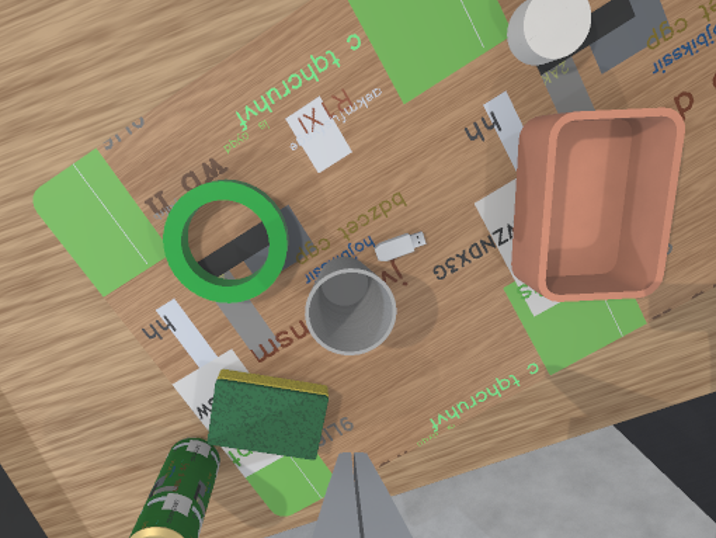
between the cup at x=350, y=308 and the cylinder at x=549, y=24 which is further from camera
the cup
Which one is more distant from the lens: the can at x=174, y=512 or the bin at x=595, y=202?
the bin
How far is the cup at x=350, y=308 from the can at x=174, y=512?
about 227 mm
